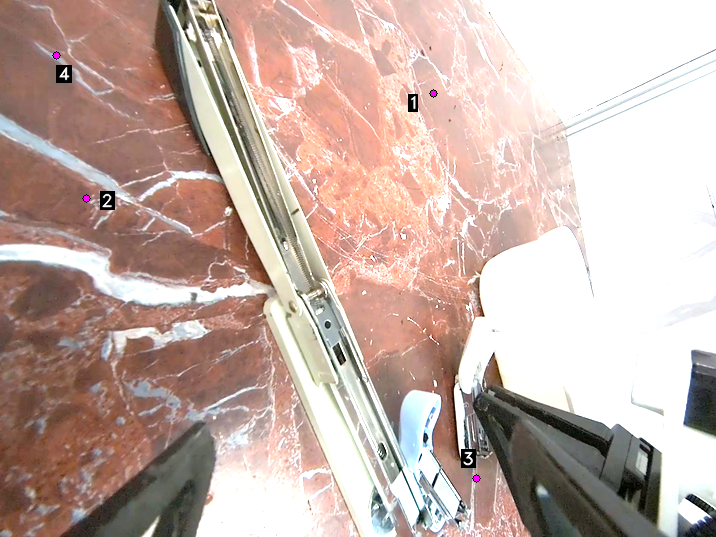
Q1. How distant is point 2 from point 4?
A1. 55 mm

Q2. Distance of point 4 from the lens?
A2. 121 mm

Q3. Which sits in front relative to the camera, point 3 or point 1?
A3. point 3

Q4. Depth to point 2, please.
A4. 120 mm

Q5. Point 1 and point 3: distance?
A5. 350 mm

